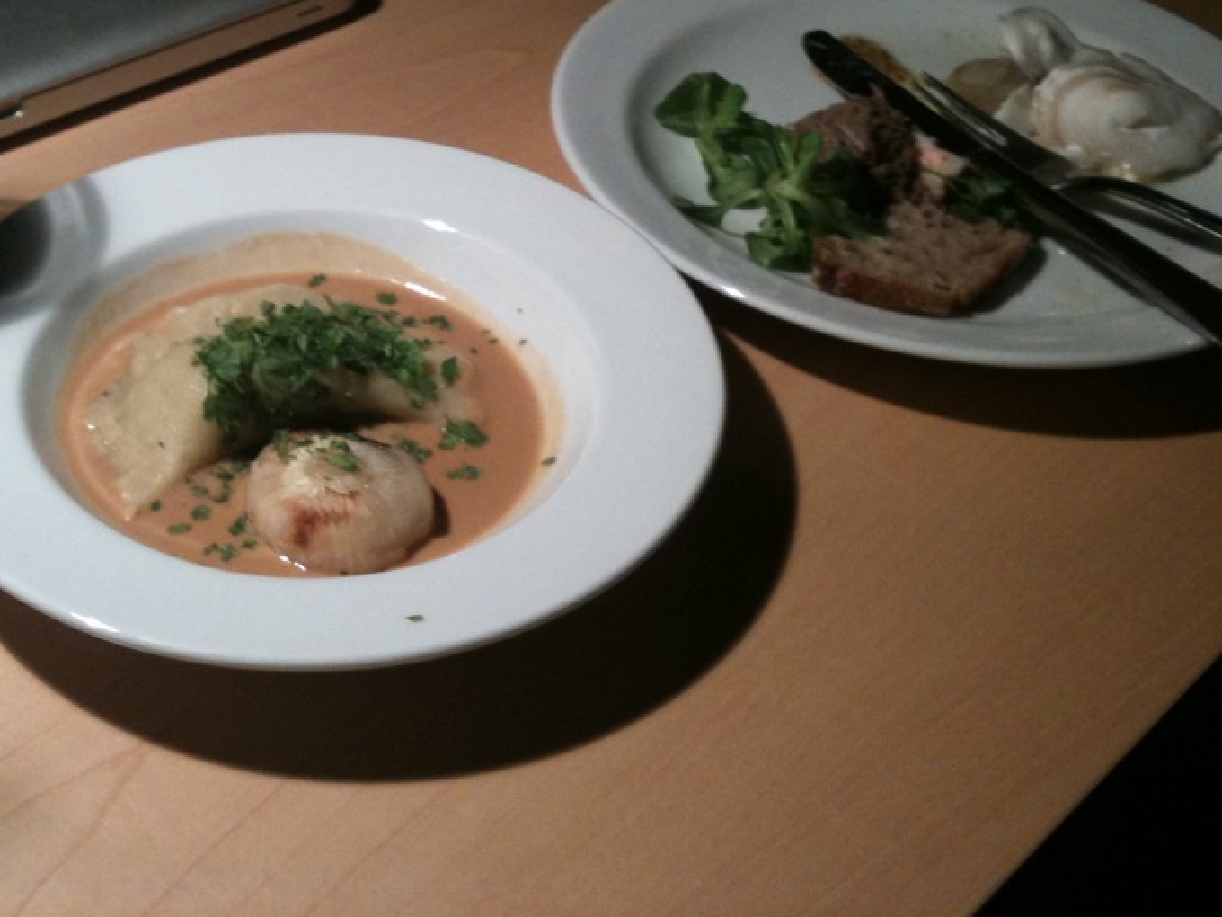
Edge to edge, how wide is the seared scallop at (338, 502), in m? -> 0.050 metres.
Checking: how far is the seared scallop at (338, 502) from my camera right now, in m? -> 0.581 metres.
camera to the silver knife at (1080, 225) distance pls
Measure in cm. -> 71.2 centimetres.
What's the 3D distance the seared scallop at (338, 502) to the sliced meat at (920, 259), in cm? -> 22.1 centimetres.
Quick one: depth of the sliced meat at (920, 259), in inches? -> 27.6 inches.
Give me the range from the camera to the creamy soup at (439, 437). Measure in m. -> 0.630 metres.
